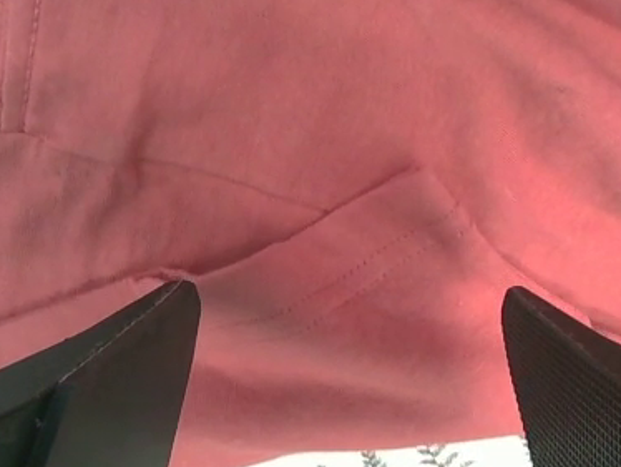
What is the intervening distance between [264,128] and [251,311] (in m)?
0.053

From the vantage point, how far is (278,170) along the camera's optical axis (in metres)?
0.168

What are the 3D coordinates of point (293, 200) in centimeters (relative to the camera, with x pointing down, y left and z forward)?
(-0.9, 0.4, 17.1)

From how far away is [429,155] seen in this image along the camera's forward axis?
0.166 metres

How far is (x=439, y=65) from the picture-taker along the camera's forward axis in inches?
6.16

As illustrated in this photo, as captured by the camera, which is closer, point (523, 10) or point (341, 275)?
point (523, 10)

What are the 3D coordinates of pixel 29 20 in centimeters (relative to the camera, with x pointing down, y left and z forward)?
(-4.9, 6.5, 15.2)

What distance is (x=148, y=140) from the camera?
0.164m

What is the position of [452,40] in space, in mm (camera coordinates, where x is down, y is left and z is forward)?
(-46, -34, 154)

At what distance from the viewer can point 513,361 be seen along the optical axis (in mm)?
137

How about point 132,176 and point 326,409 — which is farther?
point 326,409

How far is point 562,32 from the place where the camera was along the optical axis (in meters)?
0.153

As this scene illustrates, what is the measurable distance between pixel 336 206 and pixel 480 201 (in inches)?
1.52

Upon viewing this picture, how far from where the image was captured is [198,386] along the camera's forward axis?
0.192 metres

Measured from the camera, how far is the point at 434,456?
210 mm

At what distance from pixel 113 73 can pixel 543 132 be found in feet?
0.353

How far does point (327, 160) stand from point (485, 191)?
4.3cm

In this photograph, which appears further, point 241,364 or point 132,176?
point 241,364

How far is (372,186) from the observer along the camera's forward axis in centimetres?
17.0

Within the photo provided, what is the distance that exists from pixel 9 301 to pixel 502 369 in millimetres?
143

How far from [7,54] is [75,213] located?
0.138 feet
